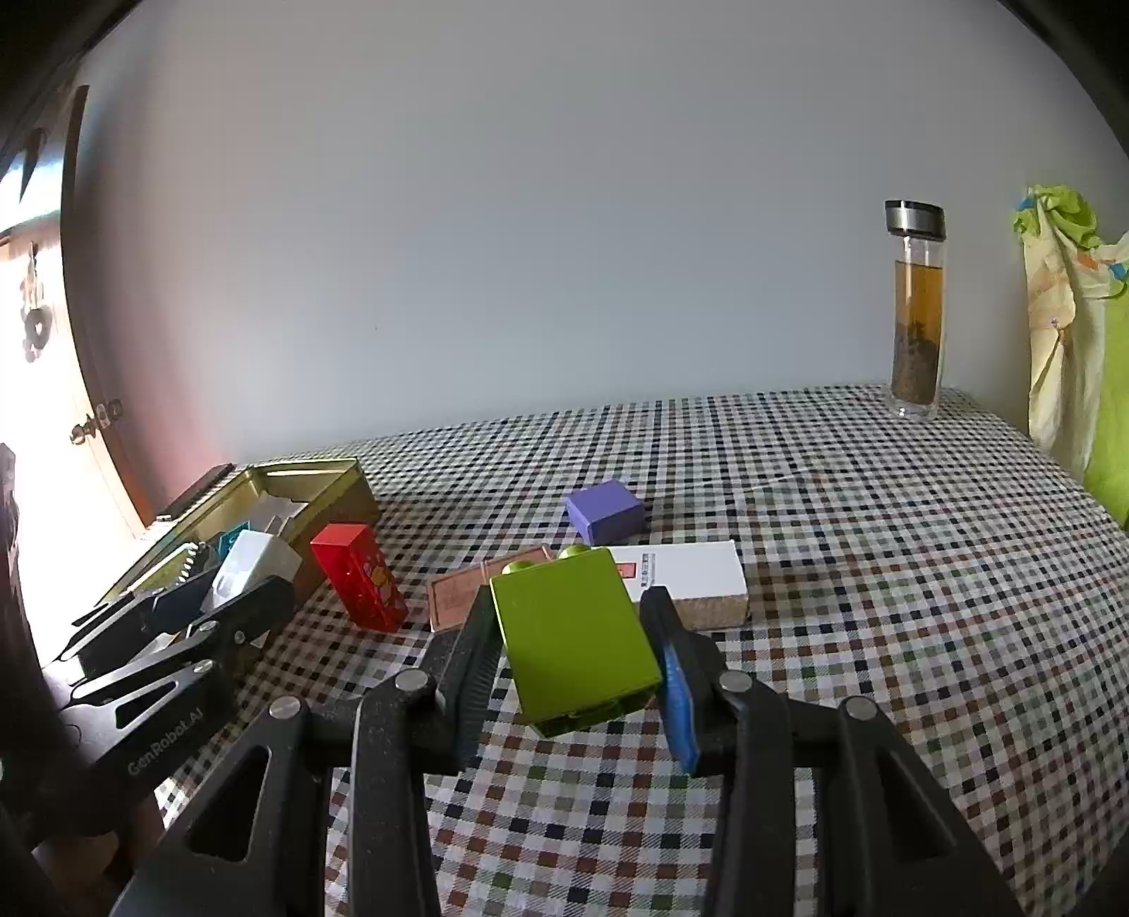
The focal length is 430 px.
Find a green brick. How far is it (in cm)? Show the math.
Location: (576, 628)
Edges: (508, 658), (642, 625)
Apparent size = sqrt((642 - 508)^2 + (658 - 625)^2) = 138 px
Real size ≈ 3.0 cm
Distance = focal length * real size / apparent size = 430 * 3.0 / 138 = 9.3 cm
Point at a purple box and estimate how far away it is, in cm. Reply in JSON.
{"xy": [605, 512], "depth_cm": 25.4}
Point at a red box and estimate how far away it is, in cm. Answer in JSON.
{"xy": [360, 575], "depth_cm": 19.9}
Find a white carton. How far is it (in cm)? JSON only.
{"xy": [689, 583], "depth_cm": 18.2}
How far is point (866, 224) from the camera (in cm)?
31.5
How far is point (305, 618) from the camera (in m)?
0.235
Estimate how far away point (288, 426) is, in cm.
54.7
